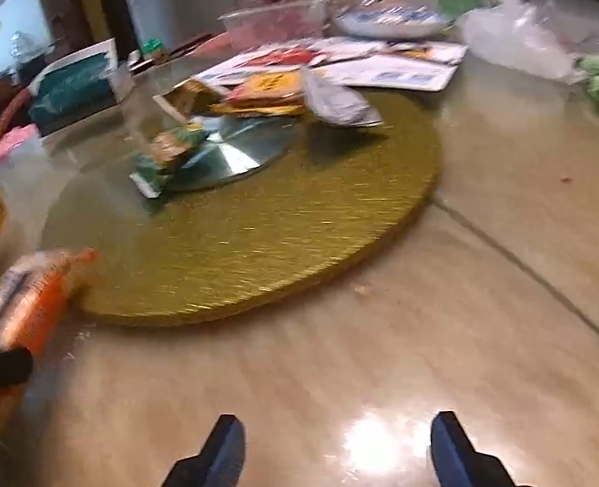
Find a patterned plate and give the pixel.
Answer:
[393,22]

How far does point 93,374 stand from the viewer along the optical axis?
18.6 cm

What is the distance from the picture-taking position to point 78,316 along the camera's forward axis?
8.77 inches

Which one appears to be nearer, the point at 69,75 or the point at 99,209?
the point at 99,209

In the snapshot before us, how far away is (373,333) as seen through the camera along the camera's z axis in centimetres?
17.4

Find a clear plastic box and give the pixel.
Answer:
[271,18]

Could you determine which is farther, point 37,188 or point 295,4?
point 295,4

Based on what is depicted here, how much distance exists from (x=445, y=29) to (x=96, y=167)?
48.8cm

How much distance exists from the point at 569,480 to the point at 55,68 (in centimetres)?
65.1

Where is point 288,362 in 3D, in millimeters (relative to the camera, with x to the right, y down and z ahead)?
(-5, 53, 171)

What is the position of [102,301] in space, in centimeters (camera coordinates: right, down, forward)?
(-11.1, 2.8, 20.0)

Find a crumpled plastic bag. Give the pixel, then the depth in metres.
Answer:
(520, 34), 0.321 metres

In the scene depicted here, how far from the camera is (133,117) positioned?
500mm

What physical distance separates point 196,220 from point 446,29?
0.48m

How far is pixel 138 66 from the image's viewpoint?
68.0cm

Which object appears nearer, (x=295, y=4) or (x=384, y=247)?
(x=384, y=247)

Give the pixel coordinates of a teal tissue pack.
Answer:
(76, 82)

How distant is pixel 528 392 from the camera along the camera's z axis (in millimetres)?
136

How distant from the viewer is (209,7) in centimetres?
155.1

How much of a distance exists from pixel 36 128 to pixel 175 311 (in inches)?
18.51

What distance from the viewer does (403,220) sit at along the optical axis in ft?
0.68
